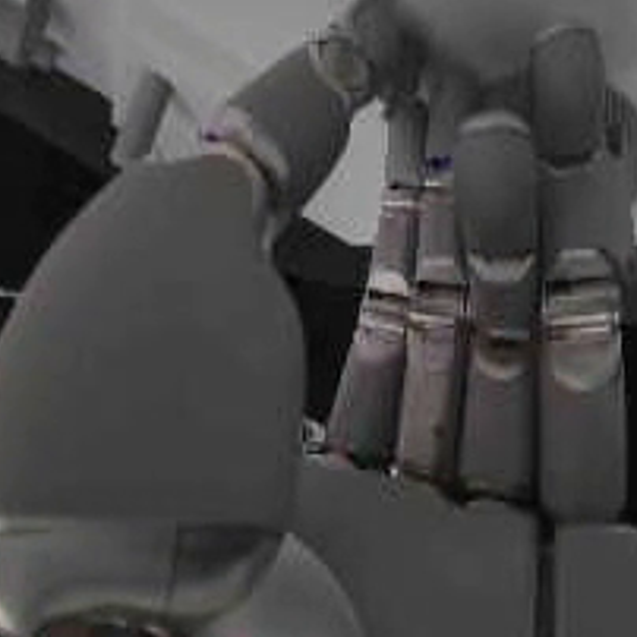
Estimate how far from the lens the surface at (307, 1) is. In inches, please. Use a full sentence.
From the viewpoint of this photo, the surface at (307, 1) is 4.3in away.
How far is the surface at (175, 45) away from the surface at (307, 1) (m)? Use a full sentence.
The surface at (307, 1) lies at a distance from the surface at (175, 45) of about 0.064m.
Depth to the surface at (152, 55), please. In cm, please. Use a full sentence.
In this image, the depth of the surface at (152, 55) is roughly 15.4cm.
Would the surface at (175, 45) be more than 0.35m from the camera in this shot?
no
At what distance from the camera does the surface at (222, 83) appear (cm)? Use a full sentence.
The surface at (222, 83) has a depth from the camera of 15.8cm.
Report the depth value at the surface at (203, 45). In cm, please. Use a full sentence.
In this image, the depth of the surface at (203, 45) is roughly 14.9cm.
